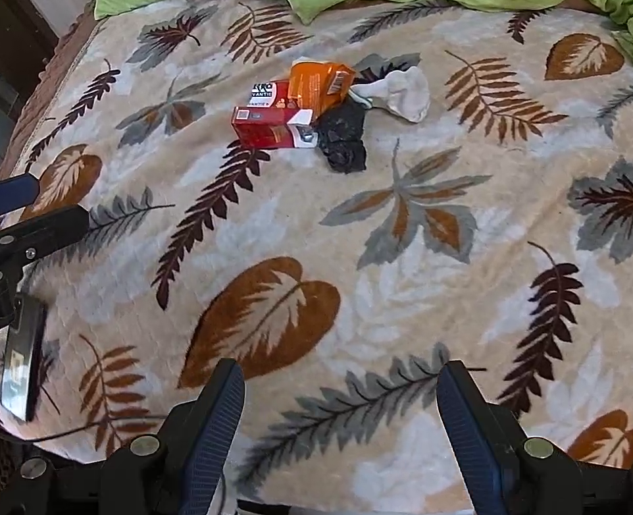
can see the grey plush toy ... 0.
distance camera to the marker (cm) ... Not visible.
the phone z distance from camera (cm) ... 40.8
